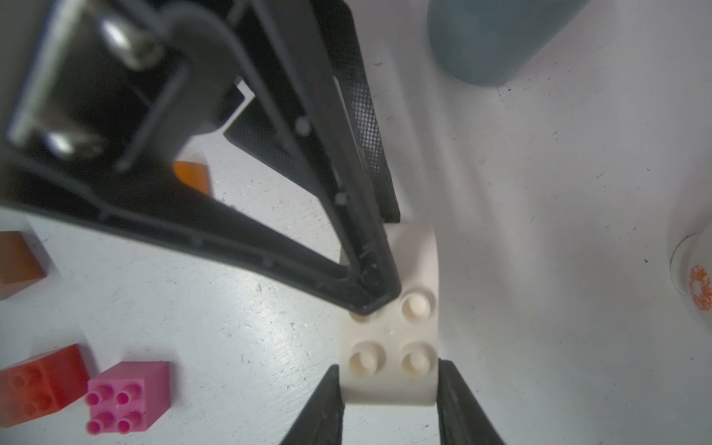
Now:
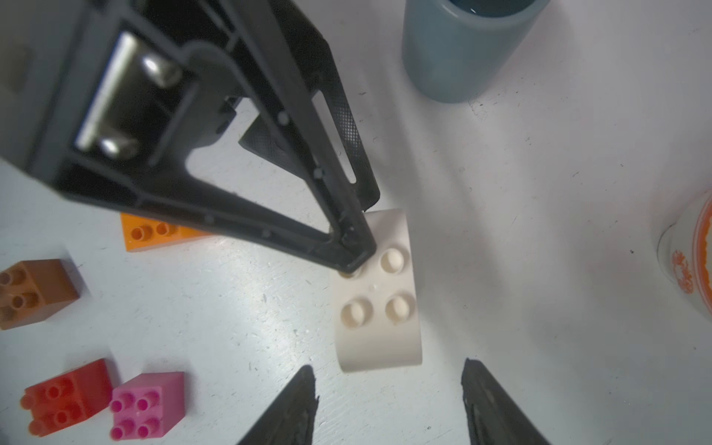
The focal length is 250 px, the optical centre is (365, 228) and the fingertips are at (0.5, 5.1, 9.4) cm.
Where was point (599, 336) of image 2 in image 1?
[602, 344]
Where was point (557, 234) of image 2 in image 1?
[573, 239]
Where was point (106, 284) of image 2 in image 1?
[77, 263]
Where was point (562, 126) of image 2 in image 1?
[592, 122]
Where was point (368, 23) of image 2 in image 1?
out of view
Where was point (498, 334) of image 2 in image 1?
[502, 337]
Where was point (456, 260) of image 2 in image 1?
[467, 259]
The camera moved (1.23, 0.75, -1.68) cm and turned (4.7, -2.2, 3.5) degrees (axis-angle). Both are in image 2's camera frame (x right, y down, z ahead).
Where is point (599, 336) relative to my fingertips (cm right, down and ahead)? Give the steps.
In image 1: (602, 344)
Lens distortion: small
Corrected for the turn = (602, 344) rotated by (-4.7, 2.2, -3.5) degrees = (640, 359)
Parallax in x = 640 - 599 = 41 px
Pixels from centre = 640 - 365 = 275 px
Depth = (focal length * move right - pixels from centre * move ahead) / parallax = (250 * 1.23 - 275 * (-1.68)) / 41 = (307.5 - (-462)) / 41 = 769.5 / 41 = 18.8 cm
Right of the camera: about 17.6 cm
Down from the camera: about 7.6 cm
From the fingertips = (right, down, depth) - fingertips = (17.6, 7.6, 18.8) - (0.5, 5.1, 9.4) = (17.1, 2.5, 9.4) cm
Between the fingers? no
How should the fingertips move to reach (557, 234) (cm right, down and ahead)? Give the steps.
In image 1: (573, 239)
Lens distortion: small
Corrected for the turn = (573, 239) rotated by (-4.7, 2.2, -3.5) degrees = (592, 247)
Parallax in x = 592 - 557 = 35 px
Pixels from centre = 592 - 365 = 227 px
Depth = (focal length * move right - pixels from centre * move ahead) / parallax = (250 * 1.23 - 227 * (-1.68)) / 35 = (307.5 - (-381.36)) / 35 = 688.86 / 35 = 19.7 cm
Right of the camera = (x - centre x) * depth / focal length = (557 - 365) * 19.7 / 250 = 15.1 cm
Down from the camera = (y - centre y) * depth / focal length = (234 - 228) * 19.7 / 250 = 0.5 cm
From the fingertips = (right, down, depth) - fingertips = (15.1, 0.5, 19.7) - (0.5, 5.1, 9.4) = (14.6, -4.6, 10.3) cm
Between the fingers? no
